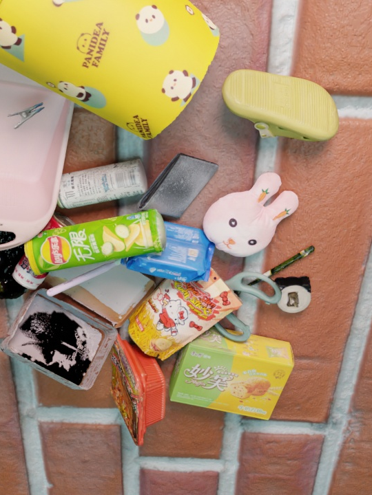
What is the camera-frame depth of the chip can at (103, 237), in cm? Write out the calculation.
Opposite edges: (24, 254), (164, 229)
True size parallel to the image plane ≈ 22.8 cm
Size in pixels = √((164 - 24)² + (254 - 229)²) = 142 px
Focal length ≈ 630 px
Distance from the camera = focal length · true size / size in pixels = 630 · 22.8 / 142 = 101.2 cm
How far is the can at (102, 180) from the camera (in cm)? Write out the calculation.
Opposite edges: (58, 194), (146, 175)
True size parallel to the image plane ≈ 14.6 cm
Size in pixels = √((146 - 58)² + (194 - 175)²) = 90 px
Distance from the camera = focal length · true size / size in pixels = 630 · 14.6 / 90 = 102.2 cm
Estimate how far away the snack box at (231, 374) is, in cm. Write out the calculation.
Opposite edges: (177, 361), (286, 382)
True size parallel to the image plane ≈ 21.8 cm
Size in pixels = √((286 - 177)² + (382 - 361)²) = 111 px
Distance from the camera = focal length · true size / size in pixels = 630 · 21.8 / 111 = 123.7 cm
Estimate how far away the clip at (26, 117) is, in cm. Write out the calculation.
Opposite edges: (8, 116), (43, 103)
True size parallel to the image plane ≈ 5.5 cm
Size in pixels = √((43 - 8)² + (116 - 103)²) = 37 px
Distance from the camera = focal length · true size / size in pixels = 630 · 5.5 / 37 = 93.6 cm
